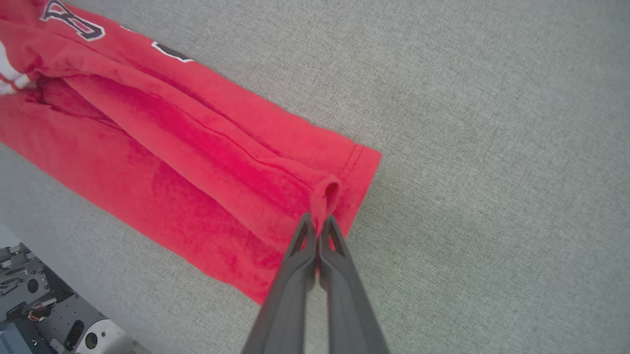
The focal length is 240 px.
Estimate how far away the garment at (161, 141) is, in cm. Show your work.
True size ≈ 12.2 cm
Edge pixels: (122, 220), (200, 64)
Apparent size = sqrt((200 - 122)^2 + (220 - 64)^2) = 174 px
Depth = focal length * true size / apparent size = 240 * 12.2 / 174 = 16.8 cm
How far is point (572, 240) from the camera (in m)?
0.156
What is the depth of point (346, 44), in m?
0.178
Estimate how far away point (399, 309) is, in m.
0.159
